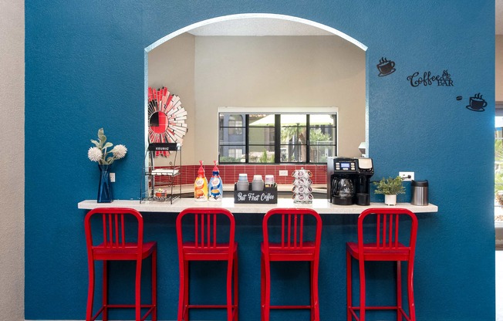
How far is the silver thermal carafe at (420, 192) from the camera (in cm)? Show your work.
Edges: (419, 180), (419, 206)
Real size ≈ 19.2 cm
Size in the image = 206 - 180 = 26 px
Focal length ≈ 340 px
Distance from the camera = focal length * real size / size in the image = 340 * 19.2 / 26 = 251.1 cm
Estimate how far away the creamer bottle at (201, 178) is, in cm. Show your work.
Edges: (201, 160), (200, 200)
Real size ≈ 31.4 cm
Size in the image = sqrt((201 - 200)^2 + (200 - 160)^2) = 40 px
Distance from the camera = focal length * real size / size in the image = 340 * 31.4 / 40 = 266.9 cm
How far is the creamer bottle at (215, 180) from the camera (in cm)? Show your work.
Edges: (215, 160), (215, 200)
Real size ≈ 31.1 cm
Size in the image = 200 - 160 = 40 px
Distance from the camera = focal length * real size / size in the image = 340 * 31.1 / 40 = 264.4 cm
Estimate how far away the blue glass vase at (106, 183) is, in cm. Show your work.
Edges: (105, 164), (105, 203)
Real size ≈ 29.2 cm
Size in the image = 203 - 164 = 39 px
Distance from the camera = focal length * real size / size in the image = 340 * 29.2 / 39 = 254.6 cm
